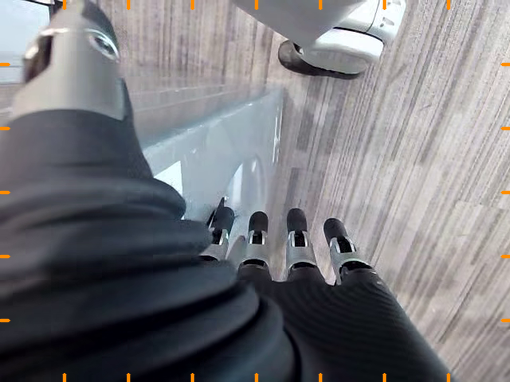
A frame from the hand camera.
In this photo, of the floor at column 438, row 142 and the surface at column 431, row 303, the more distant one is the surface at column 431, row 303.
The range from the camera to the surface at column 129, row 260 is 0.047 m.
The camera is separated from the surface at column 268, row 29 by 0.517 m.
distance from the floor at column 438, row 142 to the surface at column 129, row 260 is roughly 0.682 m
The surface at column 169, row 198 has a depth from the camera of 0.061 m.
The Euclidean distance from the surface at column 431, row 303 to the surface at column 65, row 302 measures 0.917 m.
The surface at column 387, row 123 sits 0.545 m from the camera.
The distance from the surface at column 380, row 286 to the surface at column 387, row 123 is 0.554 m.
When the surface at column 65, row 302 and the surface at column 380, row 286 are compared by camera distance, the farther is the surface at column 380, row 286.
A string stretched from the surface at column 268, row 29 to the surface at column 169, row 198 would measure 0.570 m.
